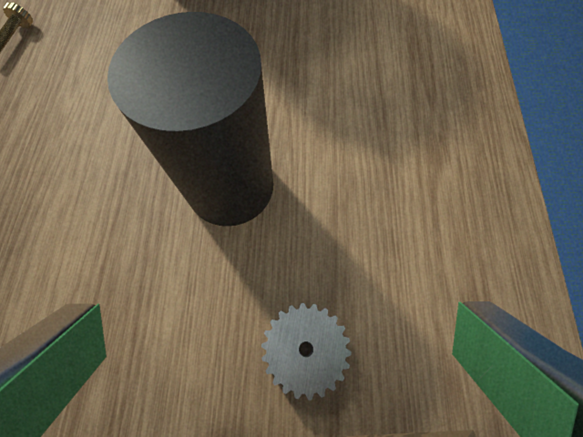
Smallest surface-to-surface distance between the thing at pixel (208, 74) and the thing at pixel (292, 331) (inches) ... 2 inches
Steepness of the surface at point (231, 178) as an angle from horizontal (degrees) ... 90°
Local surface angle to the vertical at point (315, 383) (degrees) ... 90°
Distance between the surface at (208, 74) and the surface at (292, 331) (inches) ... 4 inches
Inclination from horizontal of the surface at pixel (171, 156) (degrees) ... 90°
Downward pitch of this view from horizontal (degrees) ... 69°
